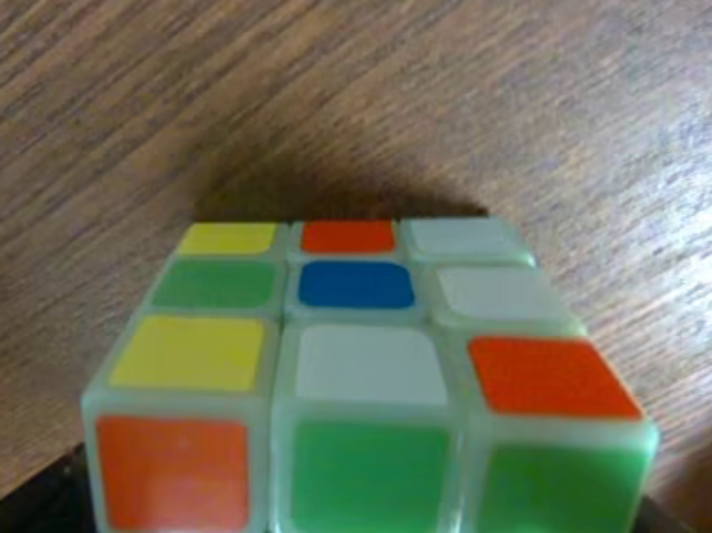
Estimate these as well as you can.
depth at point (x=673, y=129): 10.7 cm
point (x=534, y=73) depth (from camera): 10.2 cm
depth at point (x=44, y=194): 10.5 cm
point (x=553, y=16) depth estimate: 9.9 cm
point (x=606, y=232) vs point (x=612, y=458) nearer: point (x=612, y=458)
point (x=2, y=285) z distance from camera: 11.2 cm
